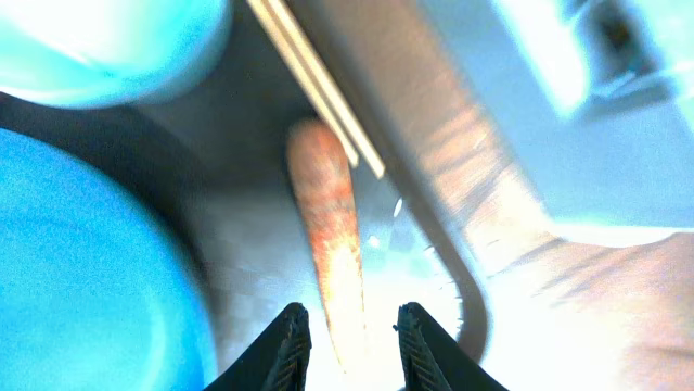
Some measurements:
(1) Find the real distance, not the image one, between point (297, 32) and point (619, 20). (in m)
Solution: Around 0.132 metres, point to point.
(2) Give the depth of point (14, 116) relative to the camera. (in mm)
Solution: Roughly 171 millimetres from the viewpoint.
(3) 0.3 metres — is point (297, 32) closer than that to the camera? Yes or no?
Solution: Yes
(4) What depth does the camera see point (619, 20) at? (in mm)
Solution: It's roughly 112 millimetres from the lens.
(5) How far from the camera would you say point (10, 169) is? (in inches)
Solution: It's about 6.4 inches away.
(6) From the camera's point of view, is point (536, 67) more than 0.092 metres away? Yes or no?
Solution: Yes
